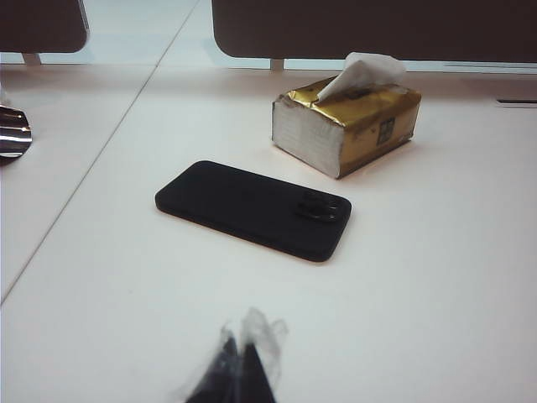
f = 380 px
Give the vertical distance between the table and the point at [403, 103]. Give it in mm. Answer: 53
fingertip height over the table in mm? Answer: 120
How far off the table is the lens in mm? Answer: 208
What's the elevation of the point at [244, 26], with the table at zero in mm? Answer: 69
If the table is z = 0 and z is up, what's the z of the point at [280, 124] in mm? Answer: 30
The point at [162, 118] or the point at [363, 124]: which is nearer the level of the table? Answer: point at [162, 118]
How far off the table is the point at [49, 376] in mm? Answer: 0
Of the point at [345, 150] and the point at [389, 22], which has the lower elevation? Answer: point at [345, 150]
